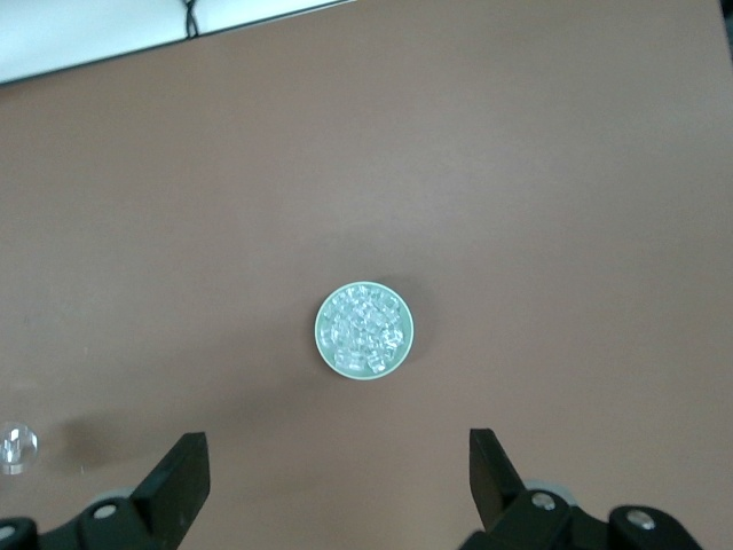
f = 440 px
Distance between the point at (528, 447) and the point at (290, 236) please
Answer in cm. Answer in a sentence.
It's about 48.3 centimeters.
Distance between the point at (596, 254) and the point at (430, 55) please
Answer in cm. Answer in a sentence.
It's about 38.3 centimeters.
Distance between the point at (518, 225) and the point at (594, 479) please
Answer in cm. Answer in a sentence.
It's about 41.5 centimeters.
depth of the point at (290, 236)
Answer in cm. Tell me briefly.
64.6 centimeters, roughly.
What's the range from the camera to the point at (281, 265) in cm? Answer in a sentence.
Its depth is about 64.8 centimeters.
